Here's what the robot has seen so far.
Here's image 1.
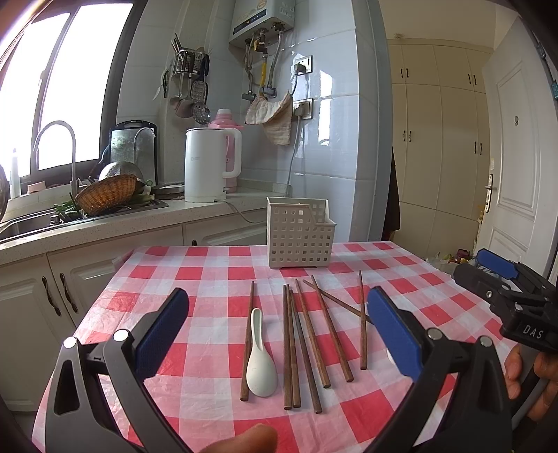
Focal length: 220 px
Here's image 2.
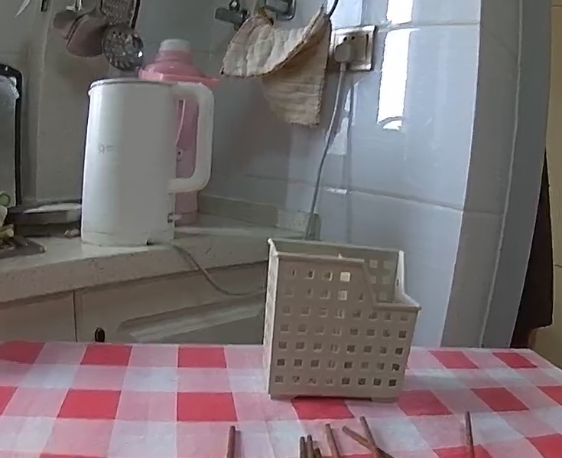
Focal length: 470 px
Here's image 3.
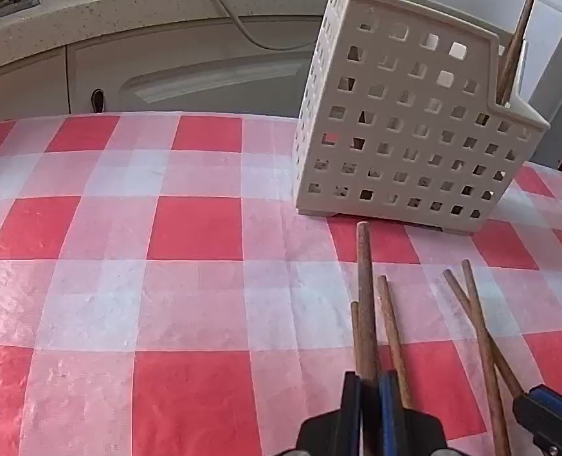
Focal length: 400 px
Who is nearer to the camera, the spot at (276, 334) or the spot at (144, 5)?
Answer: That would be the spot at (276, 334).
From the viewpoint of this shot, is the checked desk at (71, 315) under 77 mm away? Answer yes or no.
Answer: no
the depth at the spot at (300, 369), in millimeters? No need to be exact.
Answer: I'd say 177 mm.
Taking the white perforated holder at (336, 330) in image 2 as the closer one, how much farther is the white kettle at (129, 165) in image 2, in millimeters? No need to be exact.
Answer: Estimated 218 mm.
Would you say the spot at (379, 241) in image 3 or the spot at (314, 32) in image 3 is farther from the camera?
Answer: The spot at (314, 32) in image 3 lies farther out.
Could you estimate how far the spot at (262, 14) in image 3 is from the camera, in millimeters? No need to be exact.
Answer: About 464 mm.
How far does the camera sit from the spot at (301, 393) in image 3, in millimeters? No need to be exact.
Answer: It's 168 mm away.
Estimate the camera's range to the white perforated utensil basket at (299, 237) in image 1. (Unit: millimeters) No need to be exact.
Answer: Around 456 mm.
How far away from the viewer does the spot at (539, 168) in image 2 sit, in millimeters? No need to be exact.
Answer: About 786 mm.
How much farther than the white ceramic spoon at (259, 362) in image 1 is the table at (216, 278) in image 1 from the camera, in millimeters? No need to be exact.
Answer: Around 204 mm deeper.
